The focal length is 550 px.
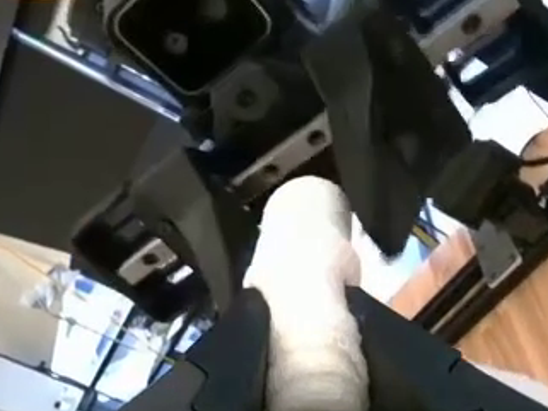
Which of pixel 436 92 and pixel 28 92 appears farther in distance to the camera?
pixel 28 92

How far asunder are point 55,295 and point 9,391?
88.7cm

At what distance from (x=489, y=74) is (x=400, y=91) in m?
0.04

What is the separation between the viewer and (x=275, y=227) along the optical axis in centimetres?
13.2

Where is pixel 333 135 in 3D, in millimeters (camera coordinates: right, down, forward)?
(18, -21, 168)

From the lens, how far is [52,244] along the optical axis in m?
3.90

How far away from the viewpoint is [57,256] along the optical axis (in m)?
3.92

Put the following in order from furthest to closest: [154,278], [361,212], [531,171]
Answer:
[531,171] → [154,278] → [361,212]

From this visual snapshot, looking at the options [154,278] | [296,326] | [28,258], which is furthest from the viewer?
[28,258]

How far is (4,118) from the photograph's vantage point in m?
3.49

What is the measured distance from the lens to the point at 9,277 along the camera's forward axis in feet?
13.10

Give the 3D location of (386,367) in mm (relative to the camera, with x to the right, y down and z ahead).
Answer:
(16, 24, 80)

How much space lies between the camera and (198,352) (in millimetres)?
76

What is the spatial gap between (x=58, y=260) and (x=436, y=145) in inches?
161.42

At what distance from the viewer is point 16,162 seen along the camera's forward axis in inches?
142.57

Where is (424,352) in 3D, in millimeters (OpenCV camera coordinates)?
(21, 20, 77)

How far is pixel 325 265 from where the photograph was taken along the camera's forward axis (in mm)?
117

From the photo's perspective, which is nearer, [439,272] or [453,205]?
[453,205]

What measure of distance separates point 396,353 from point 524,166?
66.4 cm

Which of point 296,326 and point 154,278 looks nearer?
point 296,326

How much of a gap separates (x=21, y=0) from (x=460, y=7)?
3.60 metres

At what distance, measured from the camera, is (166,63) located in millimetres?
198

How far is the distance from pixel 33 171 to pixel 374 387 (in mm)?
3936
